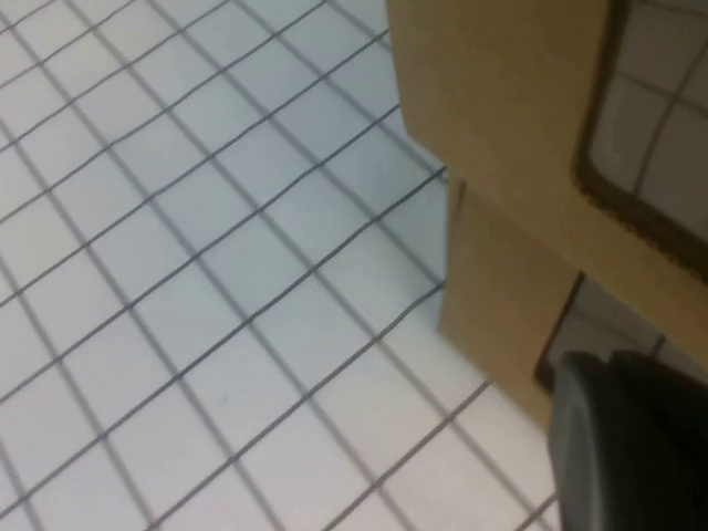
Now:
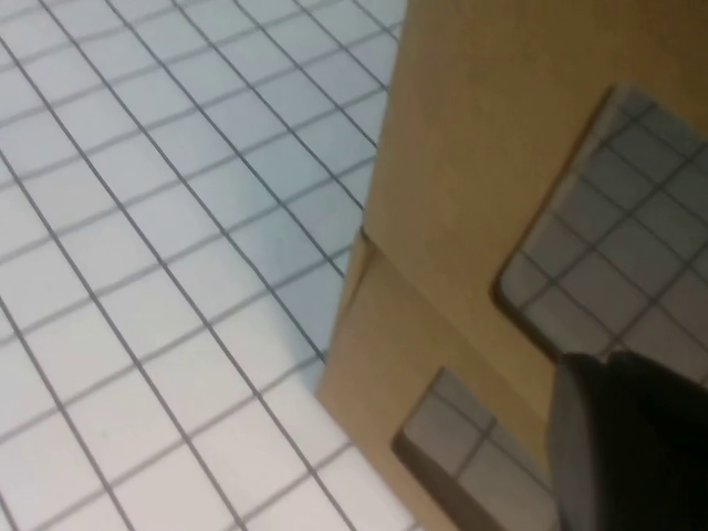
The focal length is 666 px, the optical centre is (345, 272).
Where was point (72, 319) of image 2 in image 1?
[177, 282]
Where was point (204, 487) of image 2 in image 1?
[331, 445]
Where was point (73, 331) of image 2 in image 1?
[179, 295]
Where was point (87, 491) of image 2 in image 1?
[213, 459]
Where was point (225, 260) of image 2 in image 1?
[322, 195]
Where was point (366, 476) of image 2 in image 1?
[513, 417]
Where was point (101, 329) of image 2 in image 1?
[206, 289]
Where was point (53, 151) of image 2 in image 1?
[137, 111]
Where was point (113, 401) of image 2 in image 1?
[227, 362]
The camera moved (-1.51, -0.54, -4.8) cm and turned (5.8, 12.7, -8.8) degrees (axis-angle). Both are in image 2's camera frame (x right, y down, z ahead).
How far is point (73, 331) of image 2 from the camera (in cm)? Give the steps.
Match in image 1: (179, 295)
Lens distortion: small
Corrected for the turn = (179, 295) rotated by (-5.8, -12.7, 8.8) degrees = (1, 328)
Parallax in x = 1 − 73 = -72 px
Pixels from centre = 1 − 345 = -344 px
Depth = (focal length × move right − pixels from centre × move ahead) ÷ parallax = (666 × (-1.51) − (-344) × (-4.8)) ÷ (-72) = (-1005.66 − 1651.2) ÷ (-72) = -2656.86 ÷ (-72) = 36.9 cm
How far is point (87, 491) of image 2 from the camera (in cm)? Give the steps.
Match in image 1: (213, 459)
Lens distortion: small
Corrected for the turn = (213, 459) rotated by (-5.8, -12.7, 8.8) degrees = (5, 515)
Parallax in x = 5 − 87 = -82 px
Pixels from centre = 5 − 345 = -340 px
Depth = (focal length × move right − pixels from centre × move ahead) ÷ parallax = (666 × (-1.51) − (-340) × (-4.8)) ÷ (-82) = (-1005.66 − 1632) ÷ (-82) = -2637.66 ÷ (-82) = 32.2 cm
